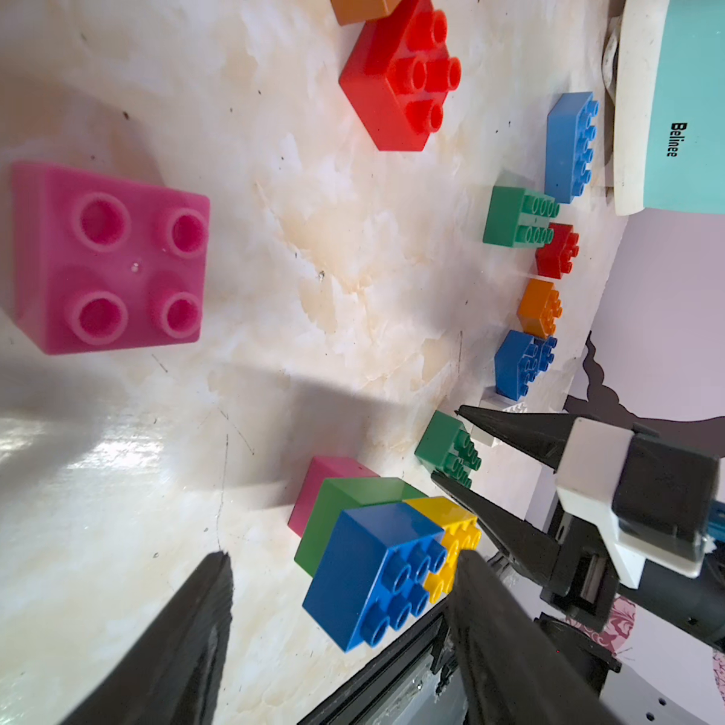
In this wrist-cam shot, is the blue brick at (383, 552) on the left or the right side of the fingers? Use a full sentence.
Aligning the TCP with the blue brick at (383, 552) requires a shift to the right.
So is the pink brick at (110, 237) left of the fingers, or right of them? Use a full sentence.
With the gripper as reference, the pink brick at (110, 237) sits to the left.
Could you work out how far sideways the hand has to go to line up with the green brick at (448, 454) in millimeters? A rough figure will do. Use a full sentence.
To be in line with the green brick at (448, 454), the fingertips should slide 69 millimetres right.
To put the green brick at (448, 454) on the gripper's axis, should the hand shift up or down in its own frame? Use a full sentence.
In the end effector's frame, pointing straight at the green brick at (448, 454) requires the gripper to move down.
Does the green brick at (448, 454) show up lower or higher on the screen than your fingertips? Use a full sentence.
The green brick at (448, 454) is higher in the image.
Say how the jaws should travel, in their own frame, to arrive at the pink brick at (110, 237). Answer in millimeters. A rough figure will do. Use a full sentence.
The TCP reaches the pink brick at (110, 237) after a tool-frame translation of 40 millimetres left, 72 millimetres up and 10 millimetres forward.
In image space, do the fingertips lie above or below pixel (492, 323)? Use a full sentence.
In the picture, the fingertips are below pixel (492, 323).
